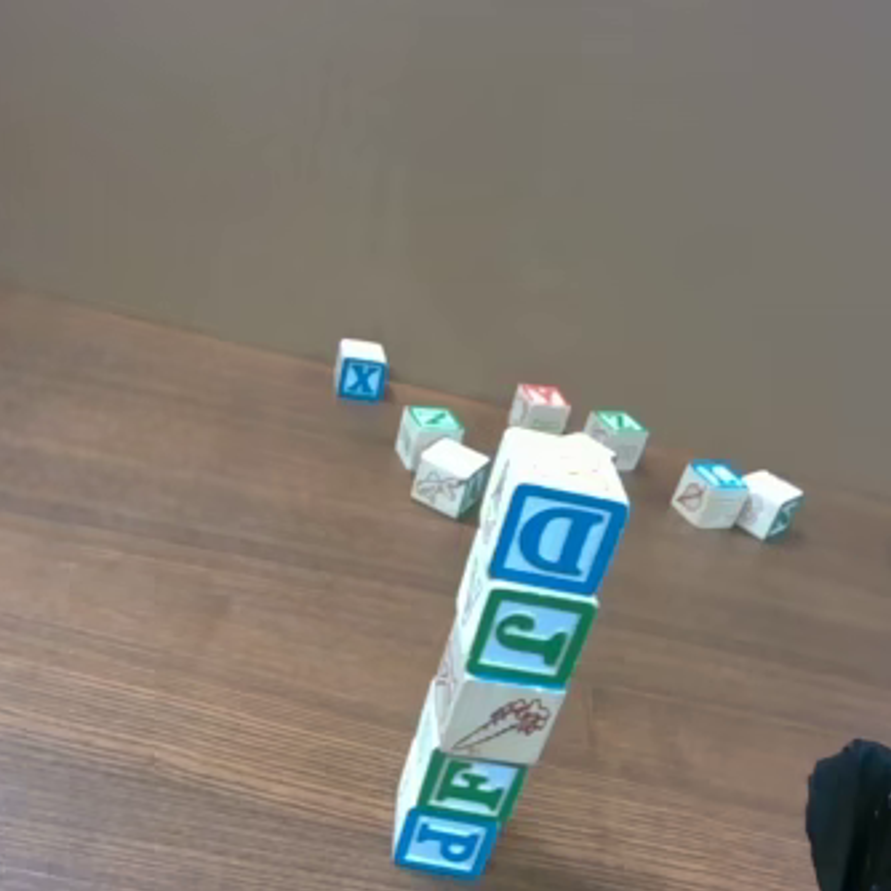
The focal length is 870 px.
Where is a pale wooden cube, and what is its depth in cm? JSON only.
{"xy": [449, 481], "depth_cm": 47.1}
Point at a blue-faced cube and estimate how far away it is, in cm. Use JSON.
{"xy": [361, 369], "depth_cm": 57.1}
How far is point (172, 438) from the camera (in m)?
0.49
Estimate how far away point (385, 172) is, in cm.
55.8
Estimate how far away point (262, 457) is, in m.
0.49
